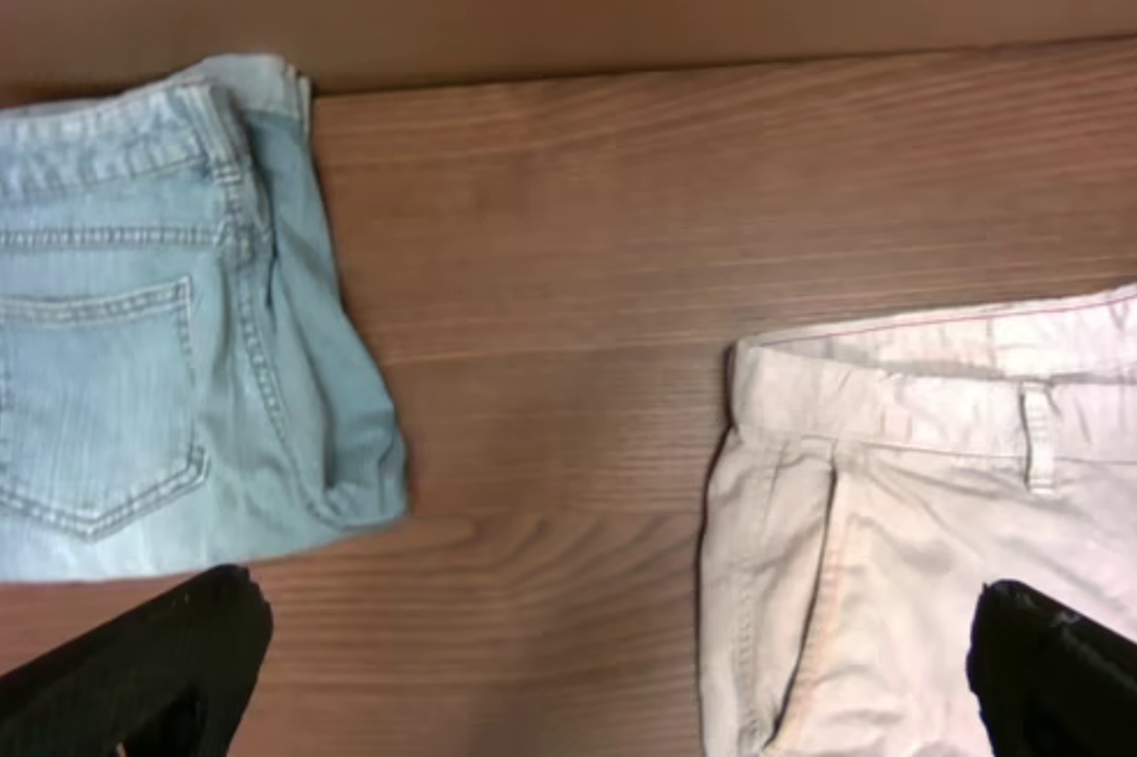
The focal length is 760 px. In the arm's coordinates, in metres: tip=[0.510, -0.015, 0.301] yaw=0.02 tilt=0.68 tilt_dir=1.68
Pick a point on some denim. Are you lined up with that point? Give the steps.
Denim: at (156, 434)
Spot straight below the gripper: (653, 533)
Offset right in the picture ≈ -0.261 m
Offset up in the picture ≈ 0.046 m
Picture right, in the arm's axes = (cos(yaw), sin(yaw)) = (cos(0.02), sin(0.02)) = (1.000, 0.020)
Picture up, in the arm's axes = (-sin(yaw), cos(yaw)) = (-0.020, 1.000)
Move = offset right × picture right + offset up × picture up = -0.261 × (1.000, 0.020) + 0.046 × (-0.020, 1.000) = (-0.262, 0.041) m
Target = tip + move = (0.510, -0.015) + (-0.262, 0.041) = (0.248, 0.026) m
Length of the move = √((-0.262)² + 0.041²) = 0.265 m
Lined up (within 0.02 m)? 0.265 ≥ 0.02, so no
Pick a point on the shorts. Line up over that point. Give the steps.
Shorts: at (1087, 445)
Spot straight below the gripper: (653, 533)
Offset right in the picture ≈ 0.223 m
Offset up in the picture ≈ 0.047 m
Picture right, in the arm's axes = (cos(yaw), sin(yaw)) = (cos(0.02), sin(0.02)) = (1.000, 0.020)
Picture up, in the arm's axes = (-sin(yaw), cos(yaw)) = (-0.020, 1.000)
Move = offset right × picture right + offset up × picture up = 0.223 × (1.000, 0.020) + 0.047 × (-0.020, 1.000) = (0.222, 0.051) m
Target = tip + move = (0.510, -0.015) + (0.222, 0.051) = (0.732, 0.036) m
Length of the move = √(0.222² + 0.051²) = 0.228 m
Already lined up (within 0.02 m)? 0.228 ≥ 0.02, so no
